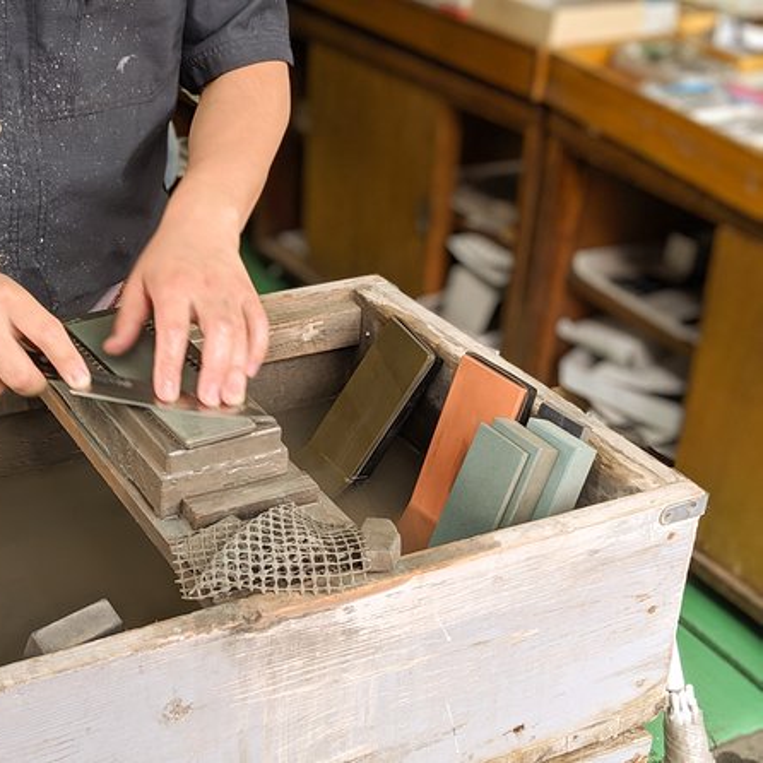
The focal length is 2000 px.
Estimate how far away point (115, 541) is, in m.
2.445
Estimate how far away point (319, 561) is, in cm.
207.7
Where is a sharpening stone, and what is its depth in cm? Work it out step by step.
Pixel: (74, 630)
Opposite edges: (24, 649), (117, 613)
Size in pixels = sqrt((117 - 24)**2 + (649 - 613)**2) = 100 px
Real size ~ 10.4 cm
Distance = focal length * real size / size in pixels = 2000 * 10.4 / 100 = 208.0 cm
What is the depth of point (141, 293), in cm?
233.5
